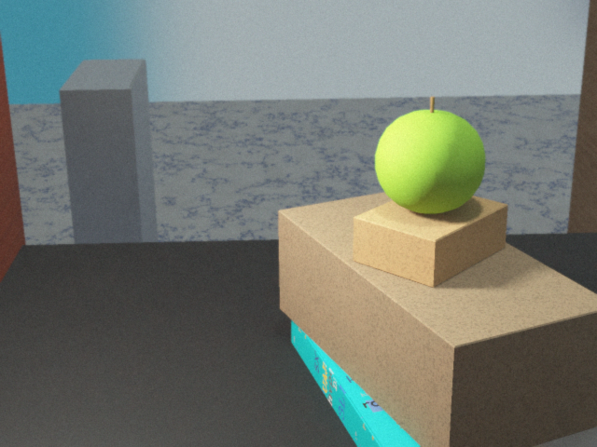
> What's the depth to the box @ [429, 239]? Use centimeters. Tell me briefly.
Looks like 59.7 centimeters.
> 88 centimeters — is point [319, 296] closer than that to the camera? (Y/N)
Y
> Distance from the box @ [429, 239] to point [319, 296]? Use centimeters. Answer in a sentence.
The distance is about 12.1 centimeters.
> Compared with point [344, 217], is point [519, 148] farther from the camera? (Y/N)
Y
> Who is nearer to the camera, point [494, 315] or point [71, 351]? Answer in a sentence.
The nearer one is point [494, 315].
